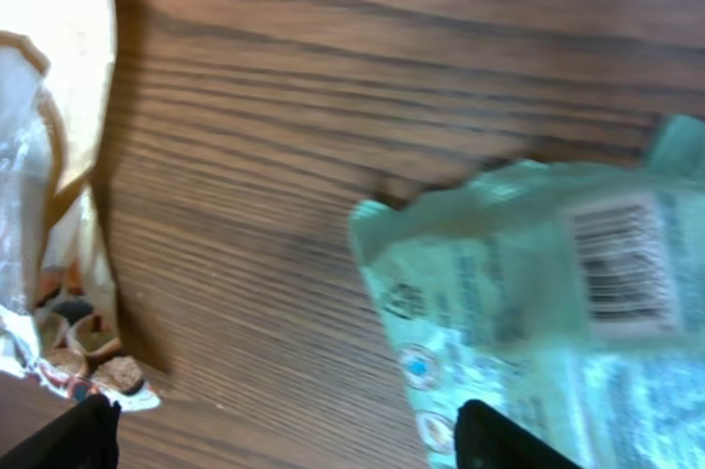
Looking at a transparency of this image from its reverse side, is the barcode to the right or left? left
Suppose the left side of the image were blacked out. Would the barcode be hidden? no
